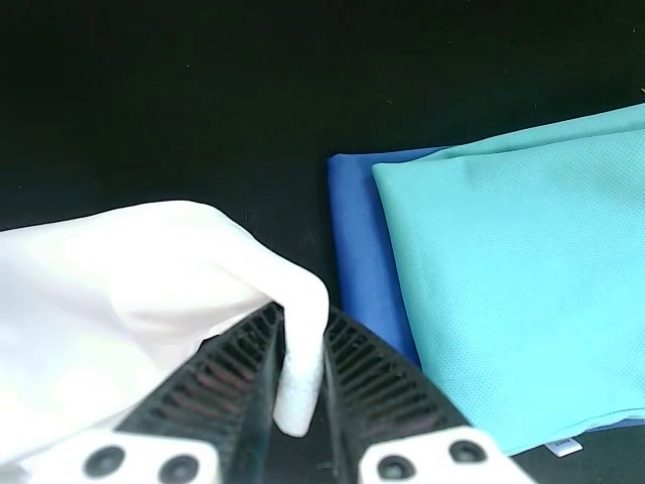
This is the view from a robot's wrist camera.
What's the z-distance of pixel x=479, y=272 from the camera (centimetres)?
21.4 centimeters
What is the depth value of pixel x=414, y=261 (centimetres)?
21.9 centimeters
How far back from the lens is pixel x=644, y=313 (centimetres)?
21.9 centimeters
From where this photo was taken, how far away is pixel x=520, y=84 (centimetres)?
25.8 centimeters
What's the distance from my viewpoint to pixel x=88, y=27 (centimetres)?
27.4 centimeters
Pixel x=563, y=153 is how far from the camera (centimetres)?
22.2 centimeters
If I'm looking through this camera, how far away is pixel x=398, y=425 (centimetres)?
8.6 centimeters
